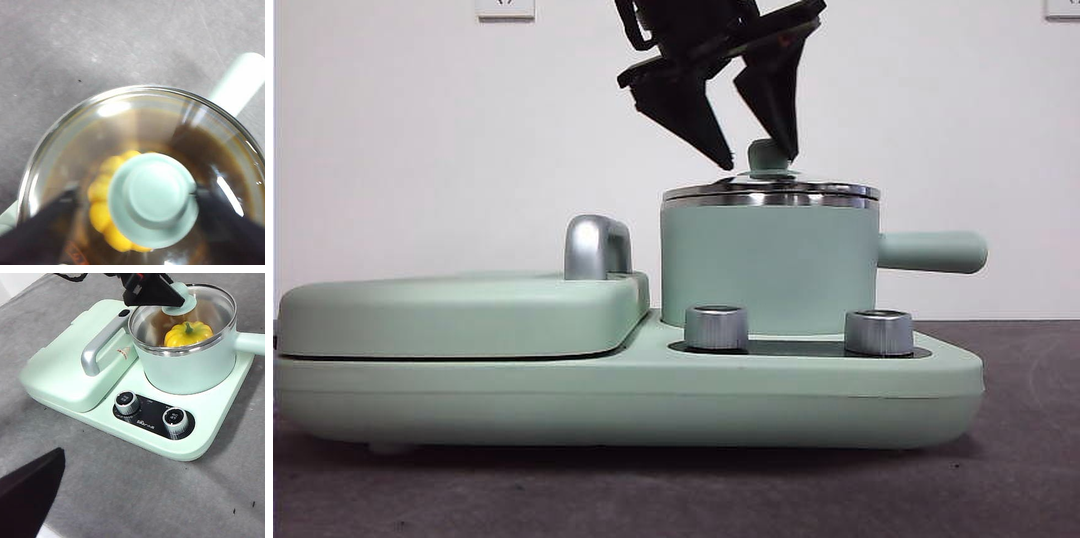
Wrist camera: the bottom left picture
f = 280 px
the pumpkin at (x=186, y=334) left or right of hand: Right.
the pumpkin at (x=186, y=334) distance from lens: 434 mm.
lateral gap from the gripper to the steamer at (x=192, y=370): Right by 36 mm.
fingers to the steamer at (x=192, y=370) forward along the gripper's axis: 261 mm.
